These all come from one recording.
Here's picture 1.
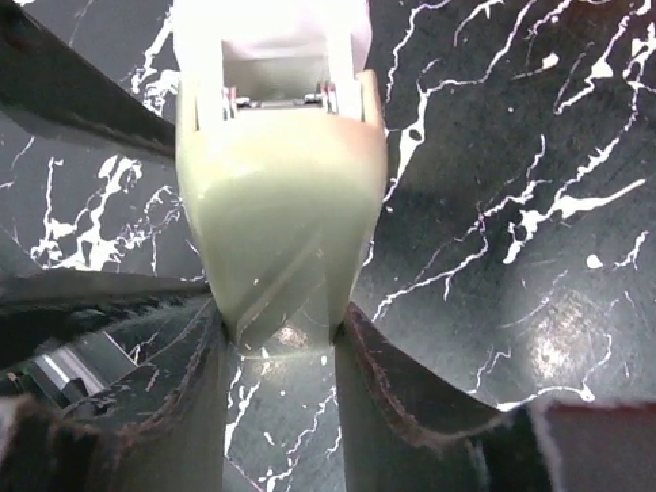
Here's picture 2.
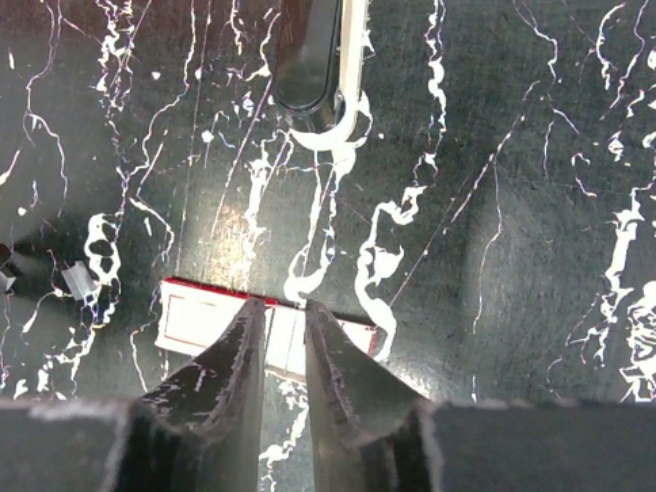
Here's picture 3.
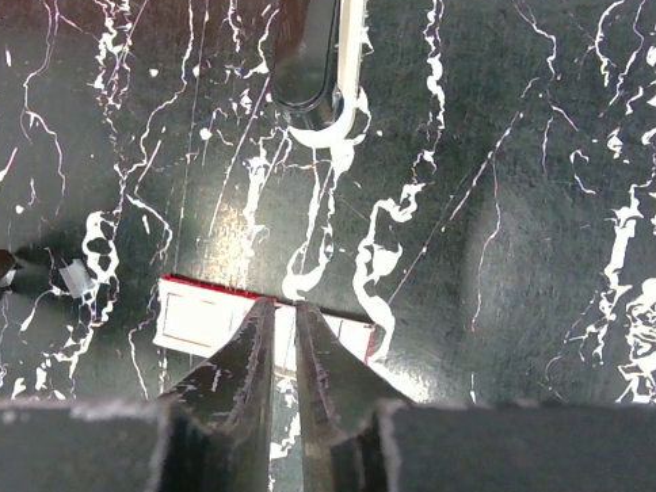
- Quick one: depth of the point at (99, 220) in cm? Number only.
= 31.8
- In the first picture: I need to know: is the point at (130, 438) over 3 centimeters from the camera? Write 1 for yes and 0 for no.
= 1
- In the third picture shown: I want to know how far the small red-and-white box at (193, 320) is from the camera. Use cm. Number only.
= 30.1
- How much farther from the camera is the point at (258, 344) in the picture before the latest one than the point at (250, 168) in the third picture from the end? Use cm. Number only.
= 4.7
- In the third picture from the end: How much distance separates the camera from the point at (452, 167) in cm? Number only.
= 25.5
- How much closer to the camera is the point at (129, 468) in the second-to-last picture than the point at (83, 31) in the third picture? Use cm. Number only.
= 27.5
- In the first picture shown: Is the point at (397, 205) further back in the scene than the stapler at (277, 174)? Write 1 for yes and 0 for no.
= 1
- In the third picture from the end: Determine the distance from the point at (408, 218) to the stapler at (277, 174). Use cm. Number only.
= 20.1
